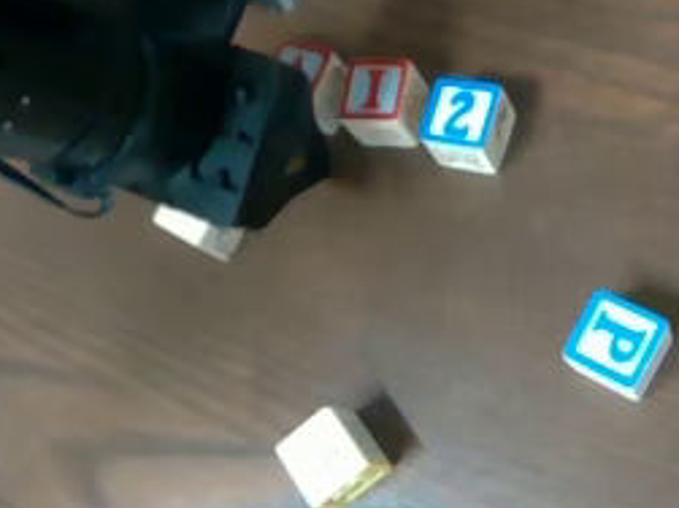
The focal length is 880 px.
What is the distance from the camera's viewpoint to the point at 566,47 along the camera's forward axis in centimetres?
39.1

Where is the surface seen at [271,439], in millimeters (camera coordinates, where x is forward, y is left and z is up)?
(394, 30, -84)

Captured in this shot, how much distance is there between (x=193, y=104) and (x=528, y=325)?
16.1 centimetres

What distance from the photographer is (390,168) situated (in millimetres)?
409

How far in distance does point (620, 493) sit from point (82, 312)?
0.278 metres

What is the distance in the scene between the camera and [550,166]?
1.240 ft

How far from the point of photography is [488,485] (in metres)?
0.350

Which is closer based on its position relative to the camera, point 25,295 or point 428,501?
point 428,501

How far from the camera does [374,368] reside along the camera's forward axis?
1.260ft

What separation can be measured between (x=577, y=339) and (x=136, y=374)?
21.9 centimetres

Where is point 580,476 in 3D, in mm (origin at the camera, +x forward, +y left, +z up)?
(337, -95, -88)

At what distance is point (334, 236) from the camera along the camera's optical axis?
41.0 cm

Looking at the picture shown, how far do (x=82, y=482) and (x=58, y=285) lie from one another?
10.5 cm

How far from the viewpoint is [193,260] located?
0.439 meters

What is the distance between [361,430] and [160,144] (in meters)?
0.144

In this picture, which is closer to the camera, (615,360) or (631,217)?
(615,360)

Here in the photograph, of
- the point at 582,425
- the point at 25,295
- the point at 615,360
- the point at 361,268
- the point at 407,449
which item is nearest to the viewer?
the point at 615,360

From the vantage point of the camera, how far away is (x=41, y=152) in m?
0.279

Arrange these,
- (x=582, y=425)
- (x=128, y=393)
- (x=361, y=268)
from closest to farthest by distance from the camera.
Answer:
(x=582, y=425), (x=361, y=268), (x=128, y=393)

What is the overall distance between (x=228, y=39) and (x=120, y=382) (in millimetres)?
194

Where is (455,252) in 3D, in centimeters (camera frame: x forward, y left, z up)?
(38.4, -5.1, 0.0)

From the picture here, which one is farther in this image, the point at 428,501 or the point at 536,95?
the point at 536,95

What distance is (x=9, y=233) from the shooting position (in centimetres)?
49.2
